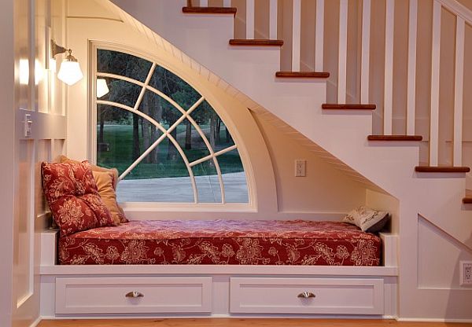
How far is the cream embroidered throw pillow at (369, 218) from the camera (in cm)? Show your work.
Endpoints: (345, 215), (387, 224)
Real size ≈ 24.6 cm
Size in pixels = √((387 - 345)² + (224 - 215)²) = 43 px
Focal length ≈ 680 px
Distance from the camera = focal length × real size / size in pixels = 680 × 24.6 / 43 = 389.0 cm
